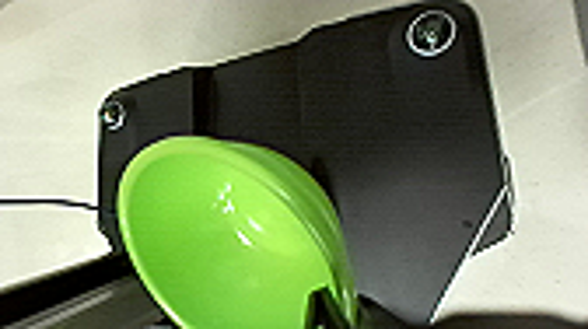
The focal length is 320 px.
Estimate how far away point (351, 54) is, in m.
0.421
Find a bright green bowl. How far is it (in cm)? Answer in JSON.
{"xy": [218, 236], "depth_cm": 18.4}
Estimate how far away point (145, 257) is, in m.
0.164
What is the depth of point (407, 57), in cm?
39.6
